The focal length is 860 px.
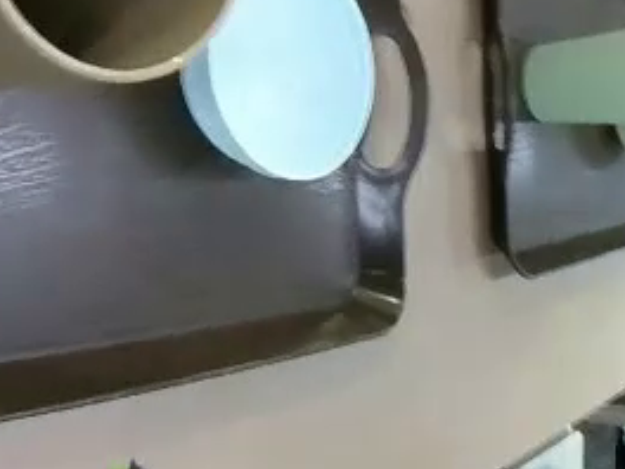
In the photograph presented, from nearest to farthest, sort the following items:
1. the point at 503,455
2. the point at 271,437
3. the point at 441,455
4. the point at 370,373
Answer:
the point at 271,437, the point at 370,373, the point at 441,455, the point at 503,455

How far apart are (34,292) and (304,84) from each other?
0.16 m

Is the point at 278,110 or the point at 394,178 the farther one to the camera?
the point at 394,178

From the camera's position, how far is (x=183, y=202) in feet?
1.43

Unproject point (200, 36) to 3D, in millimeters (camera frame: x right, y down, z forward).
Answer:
(-32, -54, 233)

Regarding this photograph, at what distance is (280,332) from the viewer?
1.558 feet

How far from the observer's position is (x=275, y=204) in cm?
48.3

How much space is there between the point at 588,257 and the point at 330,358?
1.030 feet

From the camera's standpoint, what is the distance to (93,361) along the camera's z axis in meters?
0.39

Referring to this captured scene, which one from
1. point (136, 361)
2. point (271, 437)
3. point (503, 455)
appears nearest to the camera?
point (136, 361)

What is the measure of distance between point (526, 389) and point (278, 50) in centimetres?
42.0

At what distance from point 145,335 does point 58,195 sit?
0.274 feet

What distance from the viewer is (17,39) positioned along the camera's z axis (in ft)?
0.64

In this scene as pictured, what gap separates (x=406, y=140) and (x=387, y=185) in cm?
3.0

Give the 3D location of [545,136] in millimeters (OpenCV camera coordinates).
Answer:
(199, -84, 713)

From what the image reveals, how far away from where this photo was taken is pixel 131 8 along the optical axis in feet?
0.90

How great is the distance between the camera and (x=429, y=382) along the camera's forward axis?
1.980 feet

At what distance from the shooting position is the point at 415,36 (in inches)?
22.81

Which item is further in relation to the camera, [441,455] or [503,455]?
[503,455]

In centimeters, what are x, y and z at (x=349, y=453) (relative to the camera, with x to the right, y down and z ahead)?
(2.1, 14.1, 54.2)

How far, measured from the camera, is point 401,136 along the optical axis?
0.57 meters

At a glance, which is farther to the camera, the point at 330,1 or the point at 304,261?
the point at 304,261

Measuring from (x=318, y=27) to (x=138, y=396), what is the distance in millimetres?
206
